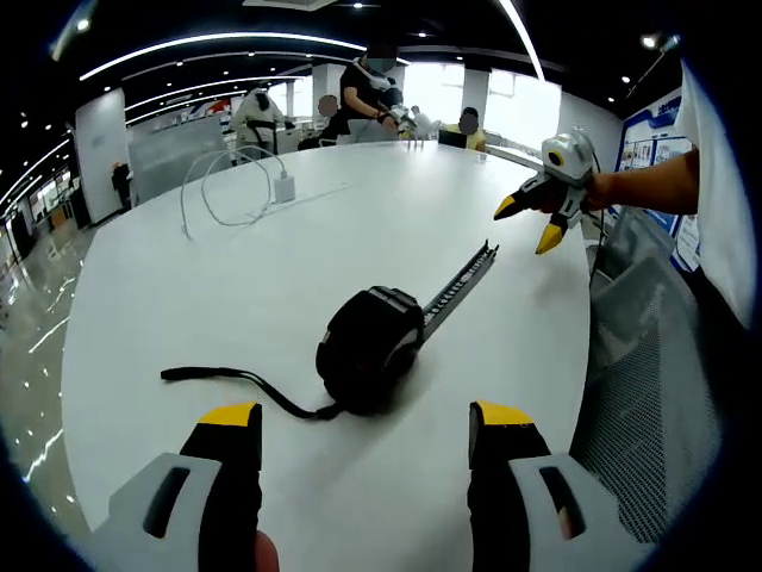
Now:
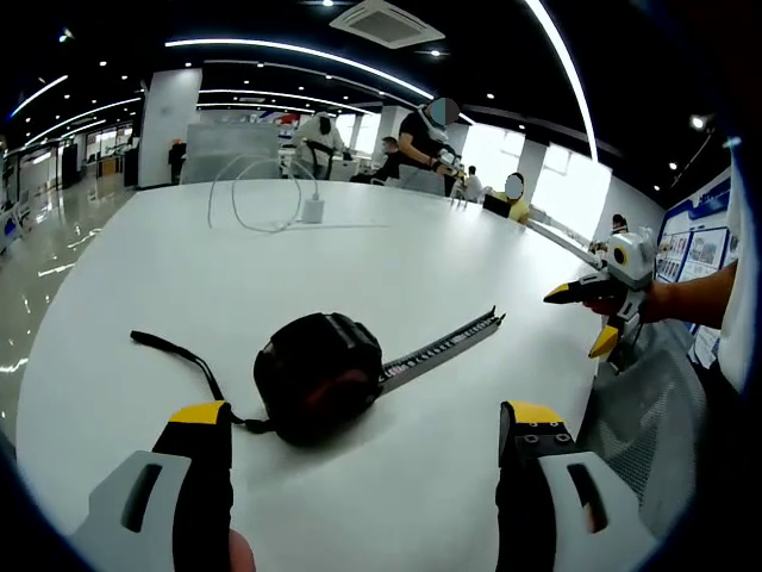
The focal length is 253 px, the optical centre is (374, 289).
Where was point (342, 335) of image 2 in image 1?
[392, 304]
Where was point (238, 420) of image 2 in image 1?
[308, 413]
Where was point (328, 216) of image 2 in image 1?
[300, 190]
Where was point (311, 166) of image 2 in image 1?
[256, 144]
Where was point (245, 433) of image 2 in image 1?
[317, 423]
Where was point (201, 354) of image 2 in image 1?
[243, 367]
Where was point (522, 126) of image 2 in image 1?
[459, 58]
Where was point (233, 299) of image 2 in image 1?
[246, 301]
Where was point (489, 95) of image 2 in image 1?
[421, 34]
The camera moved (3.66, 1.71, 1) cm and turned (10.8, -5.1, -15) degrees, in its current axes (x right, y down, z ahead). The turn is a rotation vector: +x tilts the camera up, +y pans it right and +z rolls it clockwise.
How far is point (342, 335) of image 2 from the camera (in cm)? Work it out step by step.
Match in image 1: (392, 304)
Lens distortion: small
Without the rotation = (392, 304) rotated by (-10.8, 5.1, 15) degrees = (404, 360)
Disparity in x = 404 − 342 = 62 px
Pixels from centre = 404 − 374 = 30 px
Depth = (focal length × move right − pixels from centre × move ahead) / disparity = (253 × 3.66 − 30 × 1) / 62 = (925.98 − 30) / 62 = 895.98 / 62 = 14.5 cm
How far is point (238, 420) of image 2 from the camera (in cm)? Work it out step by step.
Match in image 1: (308, 413)
Lens distortion: too large to triangulate
Estimated depth ≈ 14.6 cm
